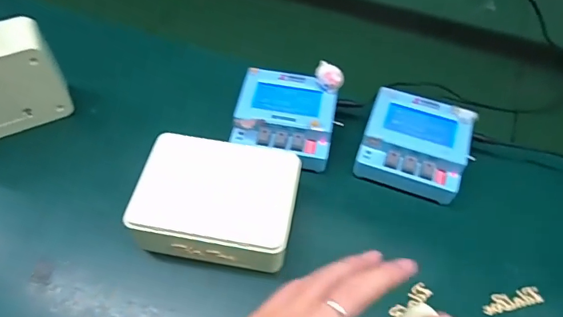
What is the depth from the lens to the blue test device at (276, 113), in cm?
47.3
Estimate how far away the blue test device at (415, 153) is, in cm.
46.0
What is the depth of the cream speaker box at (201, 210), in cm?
41.2
